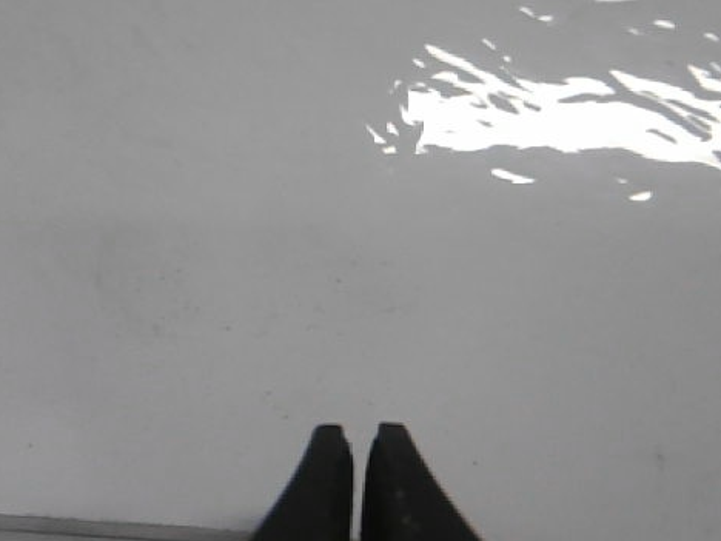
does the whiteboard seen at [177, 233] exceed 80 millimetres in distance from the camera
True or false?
true
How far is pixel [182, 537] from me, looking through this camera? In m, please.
0.162 metres
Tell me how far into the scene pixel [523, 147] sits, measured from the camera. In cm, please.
17.9 centimetres
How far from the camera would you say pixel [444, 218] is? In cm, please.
17.6 centimetres
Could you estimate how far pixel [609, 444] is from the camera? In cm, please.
16.5 centimetres
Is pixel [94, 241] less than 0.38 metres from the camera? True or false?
true
